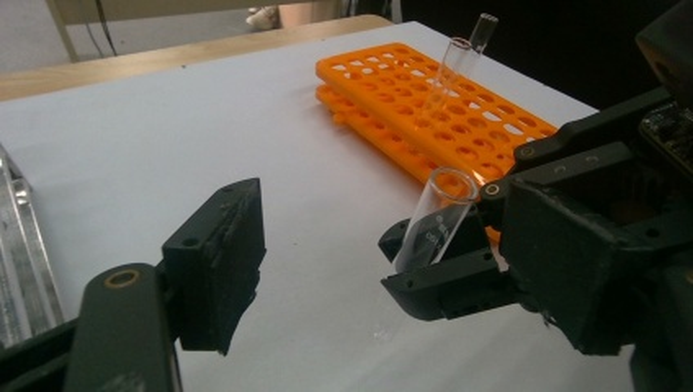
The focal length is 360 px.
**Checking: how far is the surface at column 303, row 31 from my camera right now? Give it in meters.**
0.560 m.

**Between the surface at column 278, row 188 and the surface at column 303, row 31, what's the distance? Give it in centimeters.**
37.4 cm.

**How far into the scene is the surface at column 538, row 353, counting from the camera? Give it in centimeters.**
21.1 cm.

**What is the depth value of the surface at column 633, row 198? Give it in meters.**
0.123 m.

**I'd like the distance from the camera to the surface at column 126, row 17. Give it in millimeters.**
1239 mm.

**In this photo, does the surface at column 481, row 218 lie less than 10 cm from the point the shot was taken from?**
No.

